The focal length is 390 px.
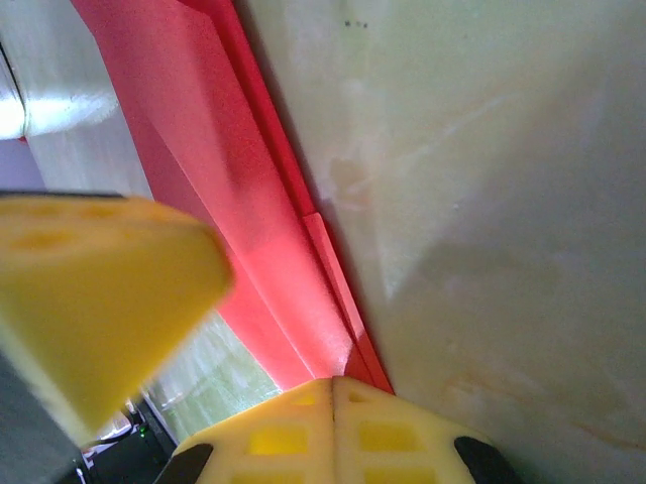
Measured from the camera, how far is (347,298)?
0.257 feet

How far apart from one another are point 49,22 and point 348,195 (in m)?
0.213

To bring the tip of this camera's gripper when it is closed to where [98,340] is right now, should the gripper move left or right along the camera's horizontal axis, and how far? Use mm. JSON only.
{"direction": "left", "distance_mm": 40}

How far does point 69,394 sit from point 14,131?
52.7 cm

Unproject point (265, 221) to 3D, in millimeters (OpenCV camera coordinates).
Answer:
(-14, -5, 89)

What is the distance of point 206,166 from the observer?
0.102 m

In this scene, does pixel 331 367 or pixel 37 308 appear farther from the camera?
pixel 331 367

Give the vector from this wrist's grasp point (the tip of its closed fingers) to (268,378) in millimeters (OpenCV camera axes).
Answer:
(-20, 8, 36)

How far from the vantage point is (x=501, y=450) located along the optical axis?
62 millimetres

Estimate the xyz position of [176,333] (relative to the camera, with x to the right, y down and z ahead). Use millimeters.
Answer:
(-28, 17, 74)

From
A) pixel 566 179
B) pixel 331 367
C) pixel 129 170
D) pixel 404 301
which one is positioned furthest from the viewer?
pixel 129 170

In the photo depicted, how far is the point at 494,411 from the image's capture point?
0.199 feet

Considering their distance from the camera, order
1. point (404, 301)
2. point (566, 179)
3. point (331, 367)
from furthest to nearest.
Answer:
point (331, 367) → point (404, 301) → point (566, 179)

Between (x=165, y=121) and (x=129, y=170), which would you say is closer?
(x=165, y=121)

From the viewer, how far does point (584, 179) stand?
1.61 inches

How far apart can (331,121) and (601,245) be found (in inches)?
1.70

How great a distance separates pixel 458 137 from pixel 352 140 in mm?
19

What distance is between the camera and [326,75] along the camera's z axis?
64mm

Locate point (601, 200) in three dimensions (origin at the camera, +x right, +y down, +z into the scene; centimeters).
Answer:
(2.9, -0.4, 4.0)

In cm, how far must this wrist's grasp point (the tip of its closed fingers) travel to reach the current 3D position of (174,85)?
8.7

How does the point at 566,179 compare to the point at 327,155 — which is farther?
the point at 327,155

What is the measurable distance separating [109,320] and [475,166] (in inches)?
2.45

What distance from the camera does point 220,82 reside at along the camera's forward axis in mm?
83

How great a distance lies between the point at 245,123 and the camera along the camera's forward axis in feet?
0.270

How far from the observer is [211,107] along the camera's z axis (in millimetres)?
90

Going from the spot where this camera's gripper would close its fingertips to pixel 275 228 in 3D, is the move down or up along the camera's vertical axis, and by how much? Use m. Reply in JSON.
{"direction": "up", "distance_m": 0.040}
